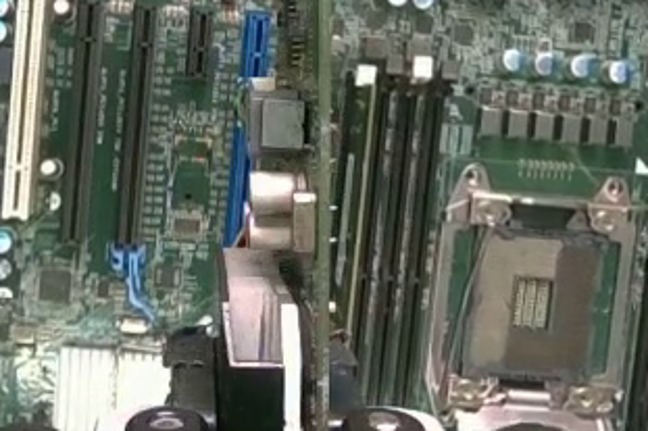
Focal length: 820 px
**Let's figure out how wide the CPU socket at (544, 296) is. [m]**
The CPU socket at (544, 296): about 0.077 m.

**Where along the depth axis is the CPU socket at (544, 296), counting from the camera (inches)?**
12.4 in, roughly.

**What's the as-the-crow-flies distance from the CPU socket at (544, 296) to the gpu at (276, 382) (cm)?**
Around 23.4 cm.

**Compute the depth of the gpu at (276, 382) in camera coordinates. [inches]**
Roughly 4.6 in from the viewpoint.

